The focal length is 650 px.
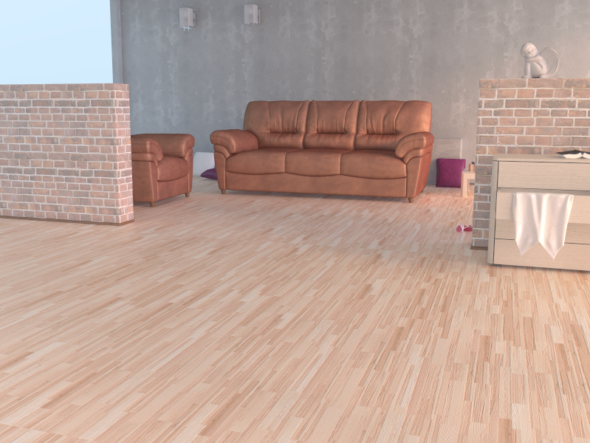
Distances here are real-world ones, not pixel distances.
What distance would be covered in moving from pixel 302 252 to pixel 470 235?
1.33m

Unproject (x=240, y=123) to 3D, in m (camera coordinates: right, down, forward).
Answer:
(-0.70, -1.26, 8.40)

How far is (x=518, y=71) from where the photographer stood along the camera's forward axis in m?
7.29

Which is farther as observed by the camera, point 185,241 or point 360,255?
point 185,241

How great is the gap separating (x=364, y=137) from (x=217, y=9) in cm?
287

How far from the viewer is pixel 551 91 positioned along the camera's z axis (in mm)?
3875

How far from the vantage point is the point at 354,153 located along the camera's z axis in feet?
20.7

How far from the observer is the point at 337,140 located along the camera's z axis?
270 inches

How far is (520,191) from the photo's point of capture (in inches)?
146

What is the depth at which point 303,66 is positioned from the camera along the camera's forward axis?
8.03m

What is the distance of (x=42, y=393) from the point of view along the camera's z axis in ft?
6.71

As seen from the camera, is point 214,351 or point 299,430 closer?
point 299,430

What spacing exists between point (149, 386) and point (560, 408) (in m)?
1.26

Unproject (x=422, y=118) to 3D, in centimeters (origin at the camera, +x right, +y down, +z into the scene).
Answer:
(130, -106, 672)

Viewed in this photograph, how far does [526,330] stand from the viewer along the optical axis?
2650 millimetres

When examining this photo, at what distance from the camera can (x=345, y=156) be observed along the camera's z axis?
6.29 meters

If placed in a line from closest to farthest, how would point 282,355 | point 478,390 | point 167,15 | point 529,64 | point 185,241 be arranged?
point 478,390 → point 282,355 → point 529,64 → point 185,241 → point 167,15

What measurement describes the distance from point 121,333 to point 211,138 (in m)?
4.26

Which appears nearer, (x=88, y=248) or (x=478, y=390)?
(x=478, y=390)

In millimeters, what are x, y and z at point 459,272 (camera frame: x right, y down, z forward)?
(896, 275, 3580)

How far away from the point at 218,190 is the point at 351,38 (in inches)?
98.7

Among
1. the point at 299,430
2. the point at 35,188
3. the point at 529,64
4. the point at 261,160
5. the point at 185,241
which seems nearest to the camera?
the point at 299,430

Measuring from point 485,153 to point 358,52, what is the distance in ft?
13.4
